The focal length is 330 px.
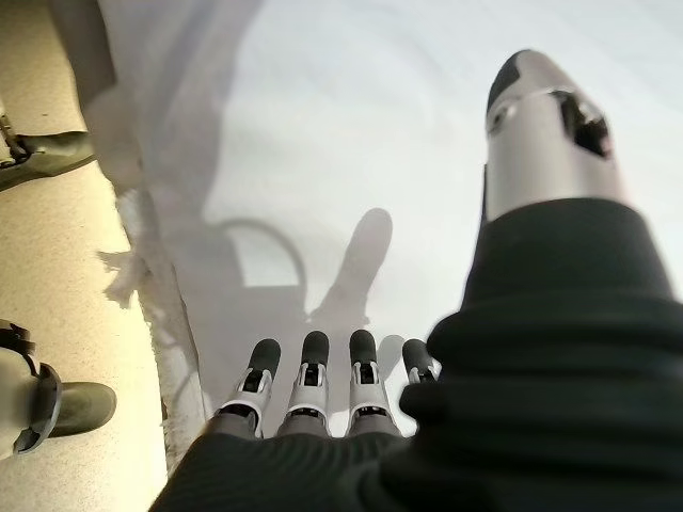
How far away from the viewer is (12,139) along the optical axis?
19.77 inches

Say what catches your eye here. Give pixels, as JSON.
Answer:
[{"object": "white cloth", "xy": [363, 116]}]

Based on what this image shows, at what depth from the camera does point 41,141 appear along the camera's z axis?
512 millimetres

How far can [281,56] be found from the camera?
8.08 inches
